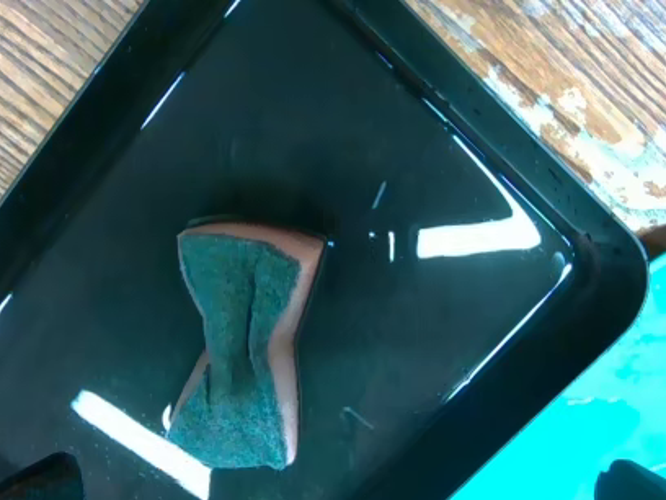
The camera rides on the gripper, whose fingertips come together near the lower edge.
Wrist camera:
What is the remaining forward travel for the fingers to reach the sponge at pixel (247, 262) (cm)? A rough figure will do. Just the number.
10
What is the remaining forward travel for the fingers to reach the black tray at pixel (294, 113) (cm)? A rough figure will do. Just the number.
14
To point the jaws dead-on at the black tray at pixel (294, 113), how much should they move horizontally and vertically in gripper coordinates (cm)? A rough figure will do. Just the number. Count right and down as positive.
[-2, -5]
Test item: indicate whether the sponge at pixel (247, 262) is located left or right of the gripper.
left
